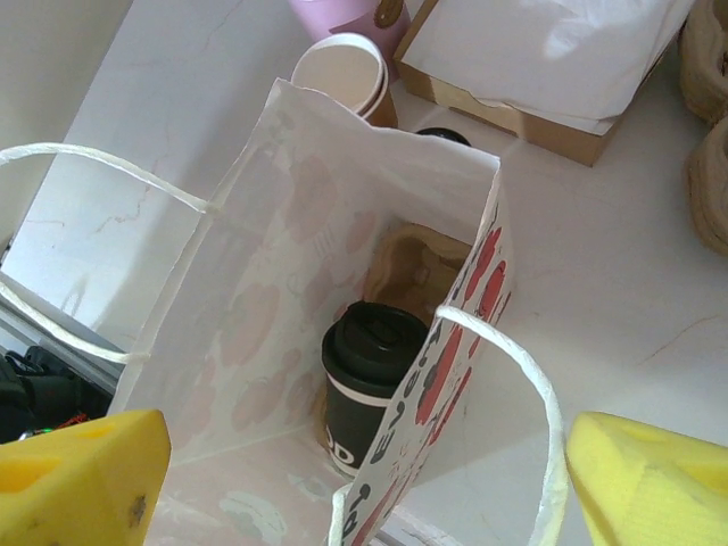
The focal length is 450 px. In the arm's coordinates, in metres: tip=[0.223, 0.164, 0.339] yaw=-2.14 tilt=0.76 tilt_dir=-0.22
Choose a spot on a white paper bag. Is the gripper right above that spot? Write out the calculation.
White paper bag: at (271, 264)
Where the gripper would land: (479, 393)
Offset right in the picture ≈ -0.107 m
Offset up in the picture ≈ 0.080 m
Picture right, in the arm's axes = (cos(yaw), sin(yaw)) = (cos(-2.14), sin(-2.14)) = (-0.539, -0.842)
Picture up, in the arm's axes = (-sin(yaw), cos(yaw)) = (0.842, -0.539)
Move = offset right × picture right + offset up × picture up = -0.107 × (-0.539, -0.842) + 0.080 × (0.842, -0.539) = (0.125, 0.047) m
New position = tip + move = (0.223, 0.164) + (0.125, 0.047) = (0.348, 0.211) m
Distance to move = √(0.125² + 0.047²) = 0.134 m
Lined up (within 0.02 m)? 0.134 ≥ 0.02, so no
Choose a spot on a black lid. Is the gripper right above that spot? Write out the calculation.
Black lid: at (372, 346)
Where the gripper would land: (479, 393)
Offset right in the picture ≈ -0.063 m
Offset up in the picture ≈ 0.035 m
Picture right, in the arm's axes = (cos(yaw), sin(yaw)) = (cos(-2.14), sin(-2.14)) = (-0.539, -0.842)
Picture up, in the arm's axes = (-sin(yaw), cos(yaw)) = (0.842, -0.539)
Move = offset right × picture right + offset up × picture up = -0.063 × (-0.539, -0.842) + 0.035 × (0.842, -0.539) = (0.063, 0.034) m
New position = tip + move = (0.223, 0.164) + (0.063, 0.034) = (0.286, 0.198) m
Distance to move = √(0.063² + 0.034²) = 0.072 m
Lined up (within 0.02 m)? 0.072 ≥ 0.02, so no
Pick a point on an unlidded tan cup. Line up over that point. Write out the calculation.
Unlidded tan cup: at (345, 67)
Where the gripper would land: (479, 393)
Offset right in the picture ≈ -0.093 m
Offset up in the picture ≈ 0.282 m
Picture right, in the arm's axes = (cos(yaw), sin(yaw)) = (cos(-2.14), sin(-2.14)) = (-0.539, -0.842)
Picture up, in the arm's axes = (-sin(yaw), cos(yaw)) = (0.842, -0.539)
Move = offset right × picture right + offset up × picture up = -0.093 × (-0.539, -0.842) + 0.282 × (0.842, -0.539) = (0.288, -0.074) m
New position = tip + move = (0.223, 0.164) + (0.288, -0.074) = (0.511, 0.090) m
Distance to move = √(0.288² + (-0.074)²) = 0.297 m
Lined up already (within 0.02 m)? 0.297 ≥ 0.02, so no
